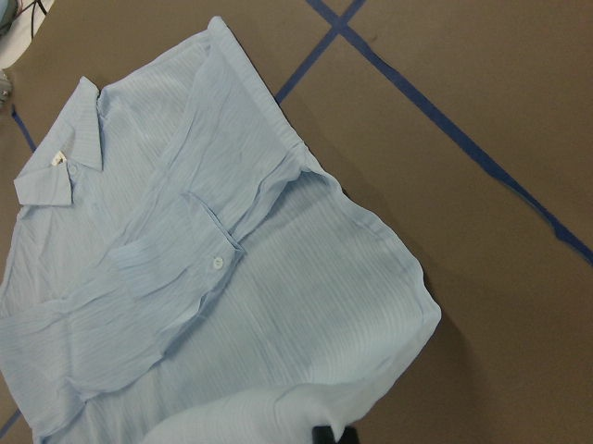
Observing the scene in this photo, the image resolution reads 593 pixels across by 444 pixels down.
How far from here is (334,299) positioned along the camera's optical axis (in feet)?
1.245

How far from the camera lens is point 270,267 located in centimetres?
41.2

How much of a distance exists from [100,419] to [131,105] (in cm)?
37.8

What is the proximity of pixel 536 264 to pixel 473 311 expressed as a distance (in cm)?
5.7

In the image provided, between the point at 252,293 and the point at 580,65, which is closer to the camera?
the point at 580,65

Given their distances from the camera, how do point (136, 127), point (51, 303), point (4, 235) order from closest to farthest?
1. point (136, 127)
2. point (51, 303)
3. point (4, 235)

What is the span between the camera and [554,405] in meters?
0.297

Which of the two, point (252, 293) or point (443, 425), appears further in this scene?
point (252, 293)

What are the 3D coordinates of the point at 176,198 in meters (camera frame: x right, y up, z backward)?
(-0.134, 0.025, -0.474)

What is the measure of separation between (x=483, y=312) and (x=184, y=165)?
1.077ft

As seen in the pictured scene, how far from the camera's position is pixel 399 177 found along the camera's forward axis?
35.9 cm

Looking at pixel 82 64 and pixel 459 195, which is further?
pixel 82 64

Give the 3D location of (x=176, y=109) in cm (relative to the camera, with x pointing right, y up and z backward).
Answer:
(-13.6, 12.5, -48.0)

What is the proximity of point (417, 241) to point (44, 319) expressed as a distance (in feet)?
1.668

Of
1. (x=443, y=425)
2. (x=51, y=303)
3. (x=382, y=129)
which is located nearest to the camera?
(x=443, y=425)

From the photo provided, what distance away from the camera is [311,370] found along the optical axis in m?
0.386

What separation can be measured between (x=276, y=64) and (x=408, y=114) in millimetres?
147

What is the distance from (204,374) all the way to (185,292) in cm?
8.6

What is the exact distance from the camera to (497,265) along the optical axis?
32.0 centimetres

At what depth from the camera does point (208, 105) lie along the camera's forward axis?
452mm

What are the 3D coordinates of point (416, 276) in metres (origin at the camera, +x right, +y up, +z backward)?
(0.096, -0.045, -0.347)

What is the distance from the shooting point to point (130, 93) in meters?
0.519

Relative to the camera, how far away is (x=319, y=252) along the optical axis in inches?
15.34
